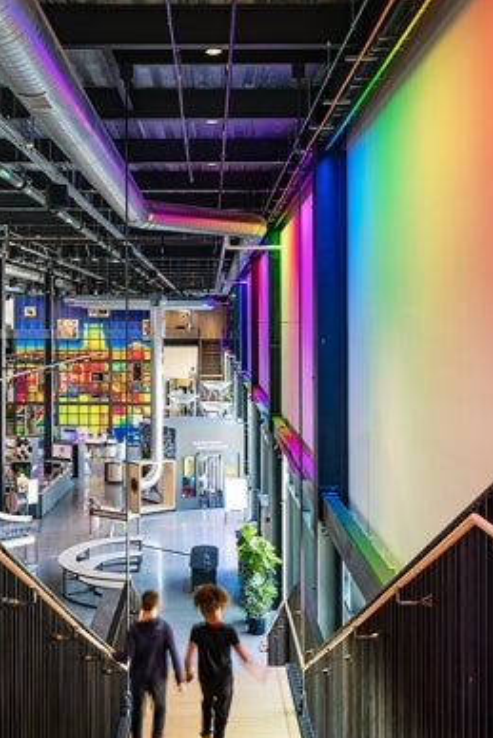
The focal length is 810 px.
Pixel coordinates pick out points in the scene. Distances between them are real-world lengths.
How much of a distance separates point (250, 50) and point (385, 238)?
2.03 metres

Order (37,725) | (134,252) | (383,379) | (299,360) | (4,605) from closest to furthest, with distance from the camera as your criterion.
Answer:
(4,605) → (37,725) → (383,379) → (299,360) → (134,252)

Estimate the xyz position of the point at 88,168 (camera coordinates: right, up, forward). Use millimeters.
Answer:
(-1388, 1765, 6938)

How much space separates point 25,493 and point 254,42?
658 inches

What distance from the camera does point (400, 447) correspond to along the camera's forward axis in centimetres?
603

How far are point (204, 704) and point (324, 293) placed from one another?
4031 mm

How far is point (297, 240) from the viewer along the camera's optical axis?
10523 mm

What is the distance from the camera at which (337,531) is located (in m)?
7.46

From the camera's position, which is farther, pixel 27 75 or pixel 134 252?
pixel 134 252

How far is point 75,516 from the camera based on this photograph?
21.5 meters

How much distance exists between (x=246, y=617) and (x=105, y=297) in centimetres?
1194

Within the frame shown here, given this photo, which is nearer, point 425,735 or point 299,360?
point 425,735

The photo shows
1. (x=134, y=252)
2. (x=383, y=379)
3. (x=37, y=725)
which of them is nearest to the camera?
(x=37, y=725)

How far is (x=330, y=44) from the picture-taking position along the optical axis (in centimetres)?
591

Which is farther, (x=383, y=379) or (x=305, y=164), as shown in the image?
(x=305, y=164)

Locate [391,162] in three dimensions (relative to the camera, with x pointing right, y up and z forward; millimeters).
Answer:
(1097, 1570, 6080)

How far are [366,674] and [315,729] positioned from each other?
3.06m

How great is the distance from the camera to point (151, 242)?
18.0m

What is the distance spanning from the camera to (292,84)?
321 inches

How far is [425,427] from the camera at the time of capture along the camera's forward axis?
5359 mm

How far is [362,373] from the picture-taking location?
7.49 meters

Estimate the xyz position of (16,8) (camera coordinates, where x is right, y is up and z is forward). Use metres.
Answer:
(-1.10, 1.72, 3.69)

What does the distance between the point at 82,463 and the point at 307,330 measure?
17.7m
